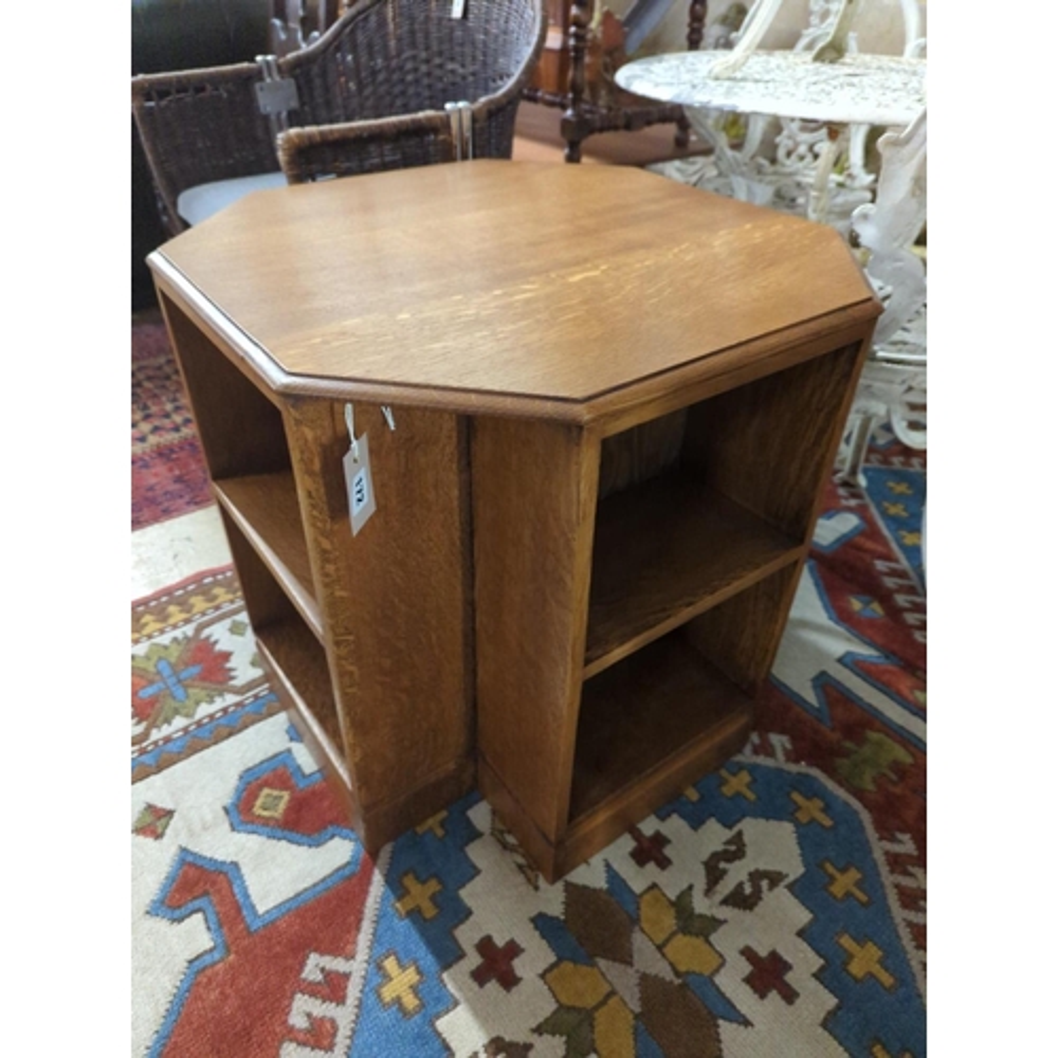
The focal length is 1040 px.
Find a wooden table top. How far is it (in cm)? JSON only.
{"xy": [506, 282], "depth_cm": 97.4}
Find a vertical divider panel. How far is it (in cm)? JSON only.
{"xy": [394, 604], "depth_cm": 102.3}
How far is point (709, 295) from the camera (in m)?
0.954
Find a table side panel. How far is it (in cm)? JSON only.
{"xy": [532, 602], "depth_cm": 98.3}
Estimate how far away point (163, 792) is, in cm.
127.1
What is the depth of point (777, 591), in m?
1.189
